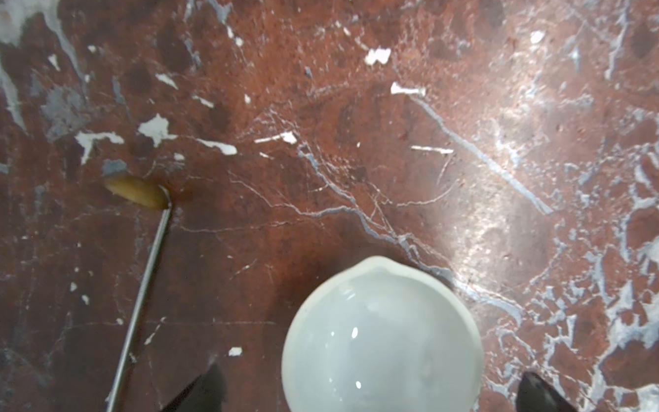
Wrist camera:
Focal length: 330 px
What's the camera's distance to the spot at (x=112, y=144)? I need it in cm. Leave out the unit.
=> 12.8
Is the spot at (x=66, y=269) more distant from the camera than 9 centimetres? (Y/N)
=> Y.
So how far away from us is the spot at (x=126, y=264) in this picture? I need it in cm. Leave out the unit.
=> 13.6
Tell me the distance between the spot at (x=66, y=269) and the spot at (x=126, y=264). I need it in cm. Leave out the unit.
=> 2.2
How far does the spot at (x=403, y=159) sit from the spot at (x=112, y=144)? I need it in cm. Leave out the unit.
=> 10.4
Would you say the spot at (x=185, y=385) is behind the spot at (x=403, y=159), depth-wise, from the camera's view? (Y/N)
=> Y.
